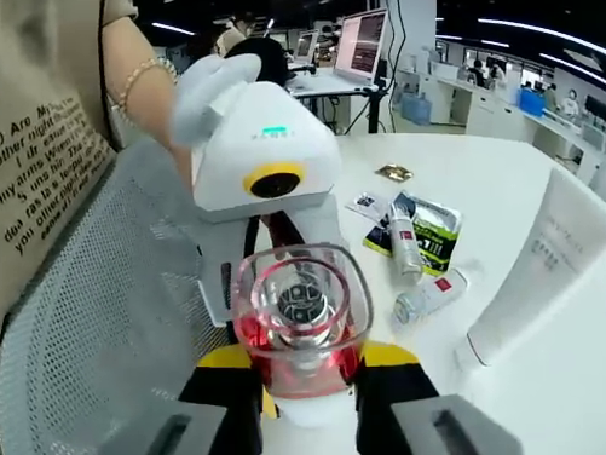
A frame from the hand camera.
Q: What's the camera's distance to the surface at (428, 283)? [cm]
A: Its depth is about 23.0 cm.
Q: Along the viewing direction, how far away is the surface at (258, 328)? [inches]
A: 2.8 in, roughly.
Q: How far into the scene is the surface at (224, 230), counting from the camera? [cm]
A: It's about 14.4 cm away.
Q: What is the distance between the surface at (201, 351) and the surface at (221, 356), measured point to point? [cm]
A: I get 15.8 cm.
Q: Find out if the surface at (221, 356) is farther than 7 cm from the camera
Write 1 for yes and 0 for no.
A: 1
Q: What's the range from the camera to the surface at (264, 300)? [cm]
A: 7.2 cm, roughly.
